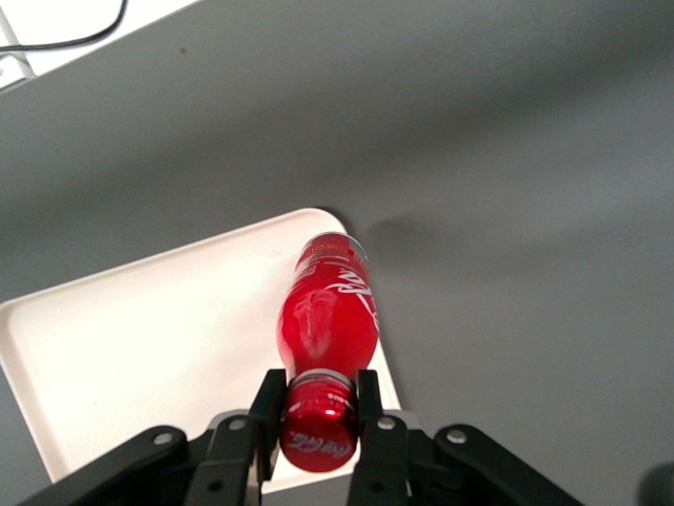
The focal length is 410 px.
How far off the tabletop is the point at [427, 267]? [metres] approximately 0.000 m
